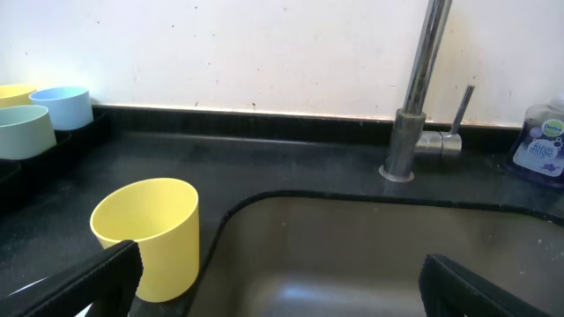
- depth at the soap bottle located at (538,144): 15.3 in
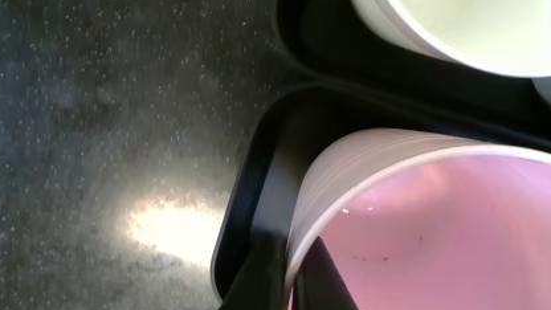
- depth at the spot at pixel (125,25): 6.8 in
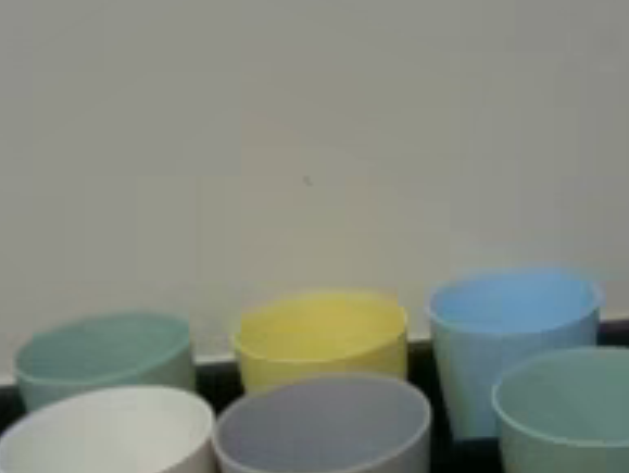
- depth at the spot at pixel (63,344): 19.0 in
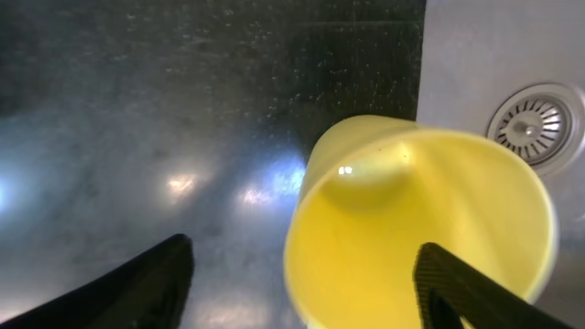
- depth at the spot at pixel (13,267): 7.3 in
